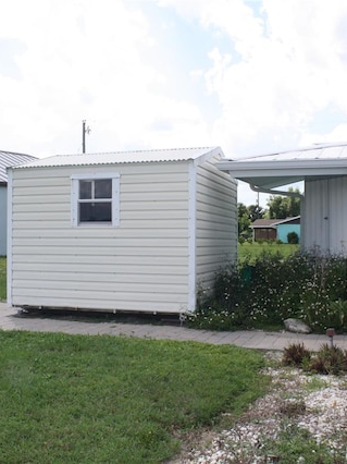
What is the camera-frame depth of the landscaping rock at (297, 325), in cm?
773.0
